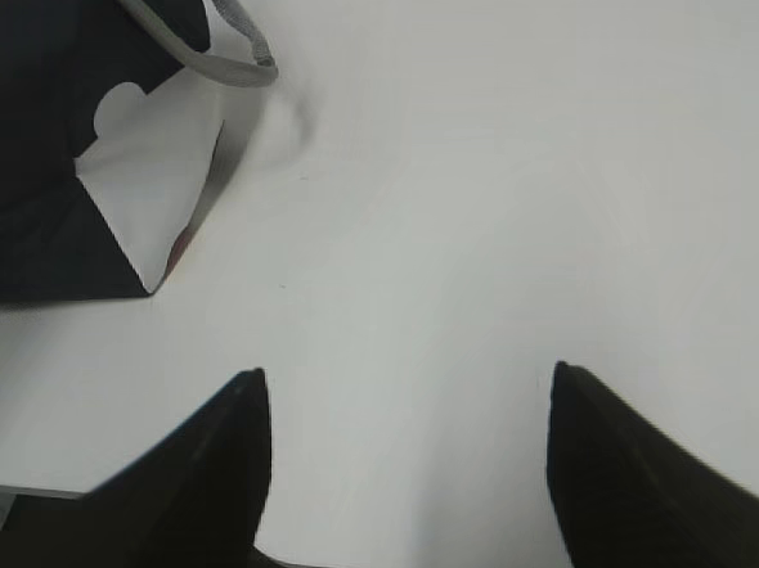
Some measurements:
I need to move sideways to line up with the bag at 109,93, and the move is 6.5 in to the left.
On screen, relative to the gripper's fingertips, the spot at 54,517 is lower.
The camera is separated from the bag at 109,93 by 14.3 in.
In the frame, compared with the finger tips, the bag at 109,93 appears higher.
